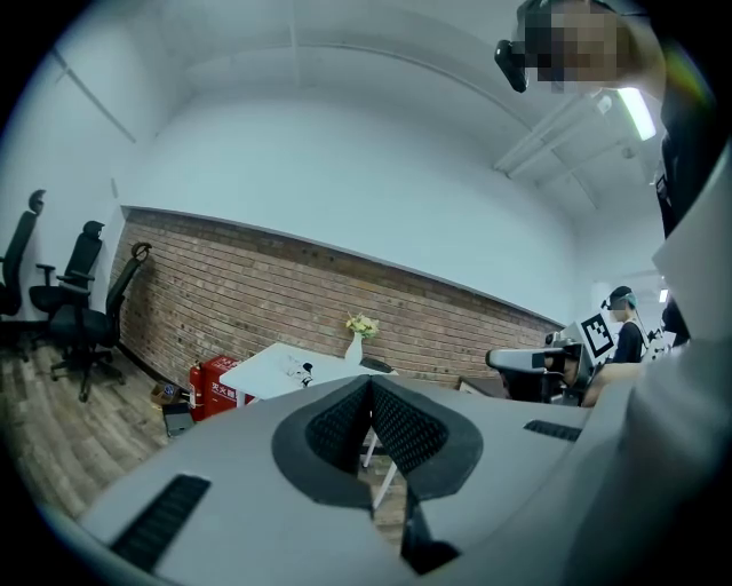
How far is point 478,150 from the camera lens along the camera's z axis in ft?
4.127

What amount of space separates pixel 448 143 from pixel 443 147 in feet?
0.352

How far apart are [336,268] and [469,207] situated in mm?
1134

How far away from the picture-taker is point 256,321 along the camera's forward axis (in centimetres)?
101.2

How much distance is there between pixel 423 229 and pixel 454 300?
0.587 meters

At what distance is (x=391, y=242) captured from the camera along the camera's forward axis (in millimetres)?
1045

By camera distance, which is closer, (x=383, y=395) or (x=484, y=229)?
(x=383, y=395)

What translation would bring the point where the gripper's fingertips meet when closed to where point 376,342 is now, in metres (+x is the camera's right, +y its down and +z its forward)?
(0.055, 0.282, 1.014)

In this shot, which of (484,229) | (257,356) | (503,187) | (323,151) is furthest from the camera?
(503,187)

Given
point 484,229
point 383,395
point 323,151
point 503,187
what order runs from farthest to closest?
point 503,187 > point 484,229 > point 323,151 > point 383,395

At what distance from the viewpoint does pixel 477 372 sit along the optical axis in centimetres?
123.6

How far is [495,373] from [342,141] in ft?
7.605

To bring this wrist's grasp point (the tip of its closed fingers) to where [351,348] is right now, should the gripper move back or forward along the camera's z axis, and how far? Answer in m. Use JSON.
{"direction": "forward", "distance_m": 0.910}

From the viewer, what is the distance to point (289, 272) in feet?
3.518

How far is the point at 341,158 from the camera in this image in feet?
3.390

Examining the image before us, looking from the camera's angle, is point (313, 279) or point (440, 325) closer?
point (313, 279)

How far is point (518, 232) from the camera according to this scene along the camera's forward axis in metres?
1.263

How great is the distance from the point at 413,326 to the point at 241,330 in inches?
46.09

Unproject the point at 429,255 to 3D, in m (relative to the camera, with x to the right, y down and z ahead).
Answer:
(0.407, -0.241, 1.082)

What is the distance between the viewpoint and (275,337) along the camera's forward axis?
1.023m

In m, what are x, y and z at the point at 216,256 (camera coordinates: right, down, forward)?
(-1.075, -0.255, 0.992)

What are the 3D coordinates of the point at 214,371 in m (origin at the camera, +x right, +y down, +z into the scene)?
(-0.892, 0.461, 0.761)

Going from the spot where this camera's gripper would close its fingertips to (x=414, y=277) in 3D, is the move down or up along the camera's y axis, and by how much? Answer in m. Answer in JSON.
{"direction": "up", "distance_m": 0.161}

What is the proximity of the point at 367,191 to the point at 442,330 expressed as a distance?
1.106m

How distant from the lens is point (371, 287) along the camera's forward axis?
1.150 meters

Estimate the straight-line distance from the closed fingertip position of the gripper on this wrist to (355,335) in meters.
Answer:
0.953

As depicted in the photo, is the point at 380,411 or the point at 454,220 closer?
the point at 380,411
